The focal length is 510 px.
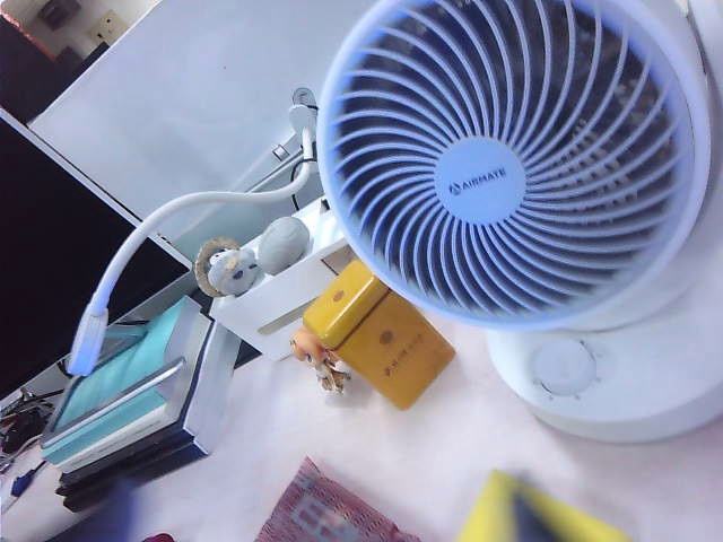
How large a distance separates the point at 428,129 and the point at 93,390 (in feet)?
2.428

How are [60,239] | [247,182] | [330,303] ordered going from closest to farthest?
[330,303] → [60,239] → [247,182]

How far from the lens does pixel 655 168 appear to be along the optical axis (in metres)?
0.225

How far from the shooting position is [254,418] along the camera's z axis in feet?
2.193

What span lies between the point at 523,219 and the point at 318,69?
53.5cm

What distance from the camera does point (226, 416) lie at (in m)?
0.711

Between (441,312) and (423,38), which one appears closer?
(423,38)

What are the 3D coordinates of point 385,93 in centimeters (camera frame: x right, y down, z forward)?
(0.9, -8.7, 25.3)

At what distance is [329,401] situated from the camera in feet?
1.971

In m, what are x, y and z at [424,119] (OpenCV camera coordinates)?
(0.028, -0.074, 0.254)

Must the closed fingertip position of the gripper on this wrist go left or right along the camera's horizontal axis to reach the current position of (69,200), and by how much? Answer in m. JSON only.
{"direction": "left", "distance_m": 0.334}

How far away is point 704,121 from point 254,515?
540mm

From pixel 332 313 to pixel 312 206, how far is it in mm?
237

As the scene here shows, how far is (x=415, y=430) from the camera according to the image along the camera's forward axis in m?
0.497

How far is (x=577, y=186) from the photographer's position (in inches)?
9.53

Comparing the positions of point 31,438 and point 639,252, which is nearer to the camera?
point 639,252

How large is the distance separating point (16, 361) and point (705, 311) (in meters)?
0.747

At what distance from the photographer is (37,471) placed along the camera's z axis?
97.7 centimetres

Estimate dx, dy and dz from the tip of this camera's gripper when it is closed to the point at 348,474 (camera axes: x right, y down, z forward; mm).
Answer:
(-10, 167, 416)

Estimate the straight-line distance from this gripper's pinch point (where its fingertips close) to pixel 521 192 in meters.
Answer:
0.192

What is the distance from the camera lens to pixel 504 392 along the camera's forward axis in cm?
46.4

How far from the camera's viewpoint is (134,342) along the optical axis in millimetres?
801

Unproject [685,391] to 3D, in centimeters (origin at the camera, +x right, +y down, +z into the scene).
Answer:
(19.8, 7.6, 32.3)

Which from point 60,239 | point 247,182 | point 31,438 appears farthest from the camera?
point 31,438

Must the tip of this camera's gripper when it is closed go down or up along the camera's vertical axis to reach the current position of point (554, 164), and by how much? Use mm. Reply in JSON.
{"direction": "up", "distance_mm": 86}

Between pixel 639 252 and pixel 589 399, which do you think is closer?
pixel 639 252

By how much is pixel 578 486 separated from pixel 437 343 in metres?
0.181
